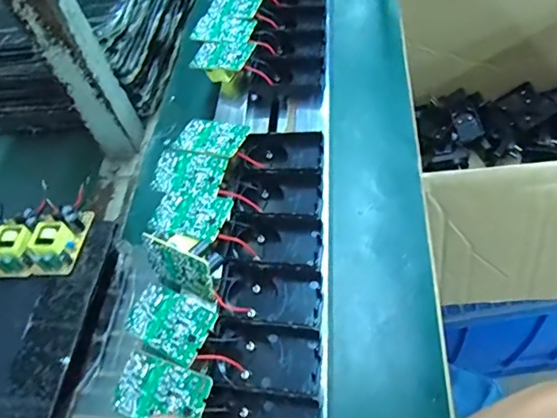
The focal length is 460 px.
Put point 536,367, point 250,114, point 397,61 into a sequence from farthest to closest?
point 536,367
point 397,61
point 250,114

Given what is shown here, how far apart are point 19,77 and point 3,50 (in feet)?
0.100

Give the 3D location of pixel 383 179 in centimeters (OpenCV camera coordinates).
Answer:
(10.5, -2.9, 45.9)

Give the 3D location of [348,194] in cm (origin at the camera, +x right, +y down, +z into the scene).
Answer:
(6.8, -1.4, 45.2)

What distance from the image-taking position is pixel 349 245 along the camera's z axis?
423mm

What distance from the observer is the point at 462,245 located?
54.3 cm

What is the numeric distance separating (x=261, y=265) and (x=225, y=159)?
94 millimetres

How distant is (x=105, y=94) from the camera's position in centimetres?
45.2

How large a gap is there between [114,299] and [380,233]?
0.244 m

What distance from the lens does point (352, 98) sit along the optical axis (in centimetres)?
52.2

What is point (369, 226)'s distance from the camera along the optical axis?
16.96 inches

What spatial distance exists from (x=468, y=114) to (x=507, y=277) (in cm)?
40.7

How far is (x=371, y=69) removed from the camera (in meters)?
0.550

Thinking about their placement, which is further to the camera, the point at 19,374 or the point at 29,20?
the point at 29,20

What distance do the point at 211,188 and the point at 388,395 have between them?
0.690ft

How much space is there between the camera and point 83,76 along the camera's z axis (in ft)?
1.408

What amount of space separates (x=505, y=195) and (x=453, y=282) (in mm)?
133

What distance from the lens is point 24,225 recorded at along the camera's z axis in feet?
1.329

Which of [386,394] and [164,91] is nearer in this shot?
[386,394]

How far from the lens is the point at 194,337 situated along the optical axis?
0.293m

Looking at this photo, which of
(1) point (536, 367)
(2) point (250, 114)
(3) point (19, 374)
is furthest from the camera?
(1) point (536, 367)

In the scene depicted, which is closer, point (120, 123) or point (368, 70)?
point (120, 123)

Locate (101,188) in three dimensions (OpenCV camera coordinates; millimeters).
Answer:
(-191, -22, 498)
